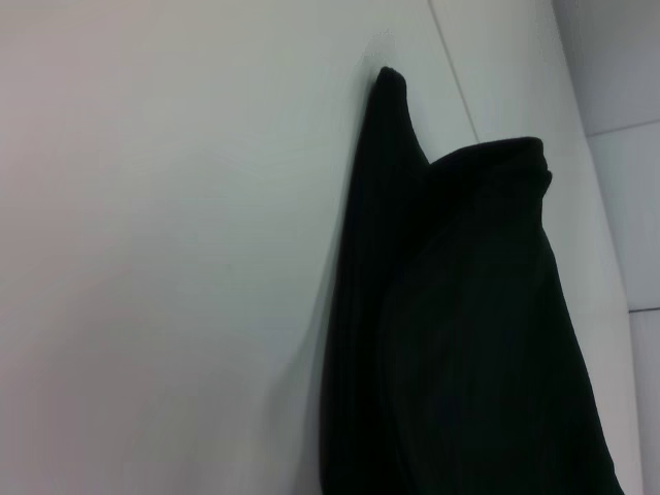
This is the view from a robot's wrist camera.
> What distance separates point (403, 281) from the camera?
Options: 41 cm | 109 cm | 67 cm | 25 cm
25 cm
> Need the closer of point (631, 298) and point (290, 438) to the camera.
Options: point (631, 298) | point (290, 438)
point (290, 438)
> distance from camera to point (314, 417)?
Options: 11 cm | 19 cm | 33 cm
19 cm
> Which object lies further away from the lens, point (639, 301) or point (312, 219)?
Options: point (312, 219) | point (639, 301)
point (639, 301)
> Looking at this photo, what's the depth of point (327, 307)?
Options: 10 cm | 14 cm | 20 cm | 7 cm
20 cm
